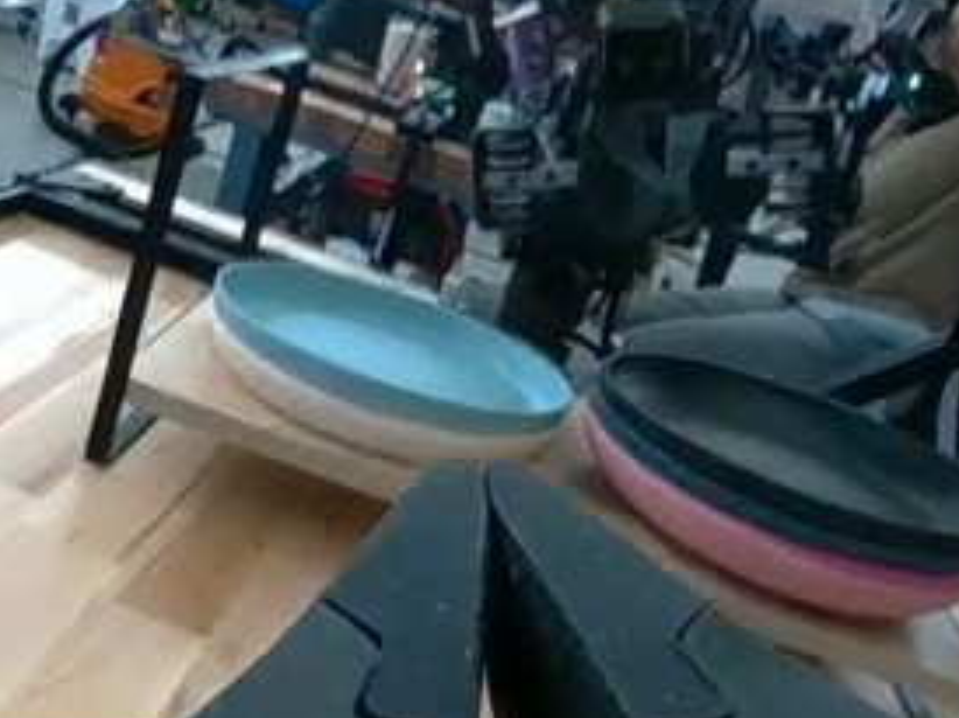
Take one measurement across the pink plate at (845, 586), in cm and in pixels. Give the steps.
True size ≈ 14.7 cm
Opposite edges: (607, 474), (942, 608)
Size in the image = √((942 - 607)² + (608 - 474)²) = 361 px
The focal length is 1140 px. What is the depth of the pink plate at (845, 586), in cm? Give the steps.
Distance = focal length × true size / size in the image = 1140 × 14.7 / 361 = 46.4 cm
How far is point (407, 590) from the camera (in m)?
0.076
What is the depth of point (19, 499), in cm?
46.4
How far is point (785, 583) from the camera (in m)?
0.462
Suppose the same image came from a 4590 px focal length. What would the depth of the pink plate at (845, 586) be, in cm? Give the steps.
Distance = focal length × true size / size in the image = 4590 × 14.7 / 361 = 186.9 cm
